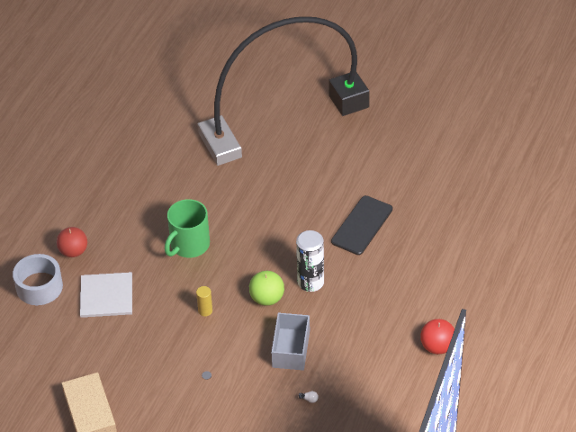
At what distance from the camera does the can seen at 310,260 appear? 3.42 m
The point at 219,340 is how far from the can seen at 310,260? 0.24 m
Measure the straight-line distance from the tray seen at 291,341 to the cylinder seen at 204,301. 0.19 m
What is the Euclidean distance between the point at 292,365 and the point at 24,286? 0.56 m
